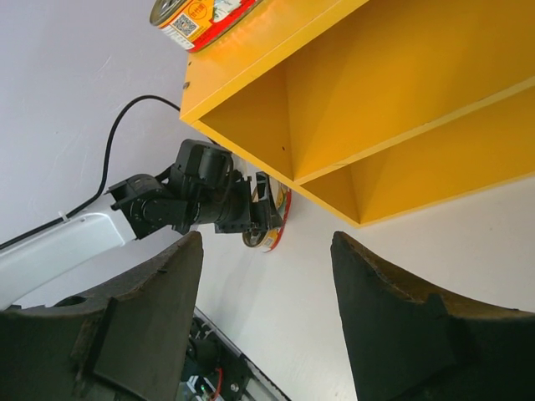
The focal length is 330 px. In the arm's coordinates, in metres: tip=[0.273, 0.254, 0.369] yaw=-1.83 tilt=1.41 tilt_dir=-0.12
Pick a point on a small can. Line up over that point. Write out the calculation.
Small can: at (194, 22)
Where the gripper would land: (459, 315)
Offset right in the image: about -0.078 m
Offset up in the image: about 0.215 m
Image right, in the arm's axes = (cos(yaw), sin(yaw)) = (cos(-1.83), sin(-1.83)) = (-0.256, -0.967)
Image up, in the arm's axes = (-sin(yaw), cos(yaw)) = (0.967, -0.256)
Move = offset right * image right + offset up * image up = -0.078 * (-0.256, -0.967) + 0.215 * (0.967, -0.256) = (0.228, 0.020) m
Goal = tip + move = (0.273, 0.254) + (0.228, 0.020) = (0.501, 0.274) m
Distance to move = sqrt(0.228^2 + 0.020^2) = 0.229 m
Lined up before the move (within 0.02 m)? 0.229 >= 0.02, so no
